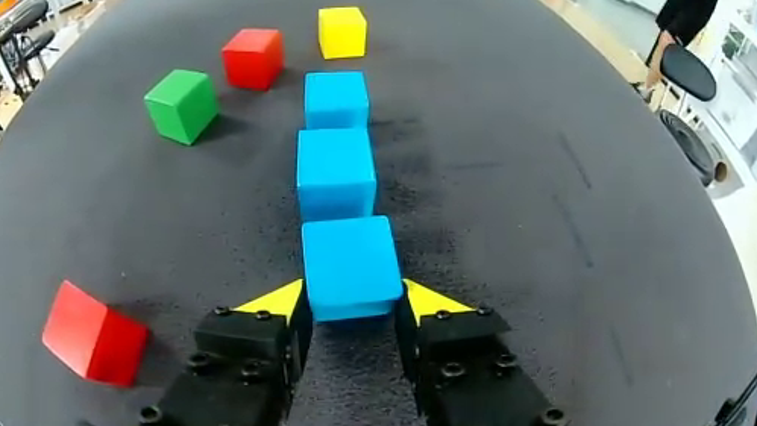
1. To push the green cube located at (x=184, y=105) off the nearer of the photo's left and right edges, which side of it do I poke, right or left?
A: right B: left
A
2. From which side of the photo should a sideways-moving cover start so that the green cube located at (x=184, y=105) stays visible longer than the yellow cube located at (x=340, y=31), left or right?
A: left B: right
B
3. Sorting objects by depth in ascending order, with depth measured from the camera, which comes first, the blue cube located at (x=349, y=264) or the yellow cube located at (x=340, y=31)?
A: the blue cube B: the yellow cube
A
